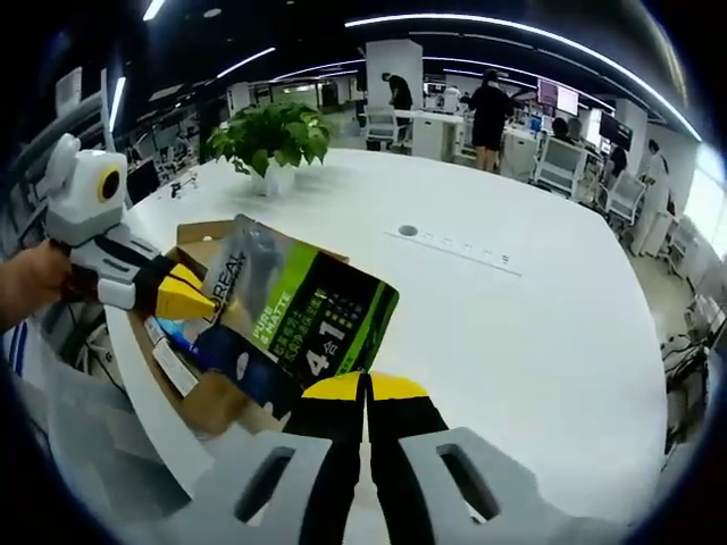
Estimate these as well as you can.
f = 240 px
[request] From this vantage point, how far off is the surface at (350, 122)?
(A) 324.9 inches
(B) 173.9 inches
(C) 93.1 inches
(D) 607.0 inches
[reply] B
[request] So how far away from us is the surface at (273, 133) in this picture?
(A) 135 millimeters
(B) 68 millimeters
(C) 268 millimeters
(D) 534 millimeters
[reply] D
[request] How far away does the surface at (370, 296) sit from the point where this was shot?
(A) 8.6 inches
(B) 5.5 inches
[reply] B
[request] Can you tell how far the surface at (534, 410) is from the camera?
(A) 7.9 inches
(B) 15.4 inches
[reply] A
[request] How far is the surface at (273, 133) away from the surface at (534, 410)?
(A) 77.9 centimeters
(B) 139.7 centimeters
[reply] A
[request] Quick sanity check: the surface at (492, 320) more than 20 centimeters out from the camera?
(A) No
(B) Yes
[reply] B
